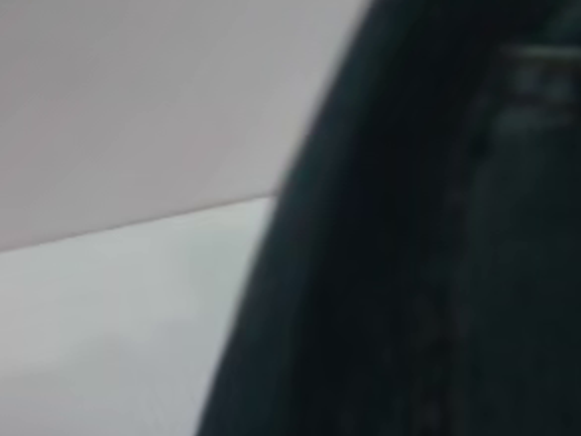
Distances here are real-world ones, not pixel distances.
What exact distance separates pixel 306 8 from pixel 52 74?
0.375ft

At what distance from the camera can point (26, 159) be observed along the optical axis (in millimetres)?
390

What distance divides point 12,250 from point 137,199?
2.16 inches

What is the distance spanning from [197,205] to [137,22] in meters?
0.107

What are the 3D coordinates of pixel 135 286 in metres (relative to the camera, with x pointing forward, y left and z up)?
(0.422, 0.054, -0.024)

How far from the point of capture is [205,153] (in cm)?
46.0

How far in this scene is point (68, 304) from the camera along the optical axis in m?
0.398

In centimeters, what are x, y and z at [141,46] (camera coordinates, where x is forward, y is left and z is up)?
(39.7, 4.9, 5.7)

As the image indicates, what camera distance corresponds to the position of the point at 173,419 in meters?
0.362

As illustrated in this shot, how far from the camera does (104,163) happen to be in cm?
41.9

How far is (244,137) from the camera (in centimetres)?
47.2

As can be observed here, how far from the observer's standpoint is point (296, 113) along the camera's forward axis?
0.488 metres

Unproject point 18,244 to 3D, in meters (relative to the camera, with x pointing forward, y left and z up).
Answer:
(0.414, 0.094, -0.009)

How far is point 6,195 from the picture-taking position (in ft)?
1.288

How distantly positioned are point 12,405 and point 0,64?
0.101 metres

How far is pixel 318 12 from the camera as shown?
1.499 feet
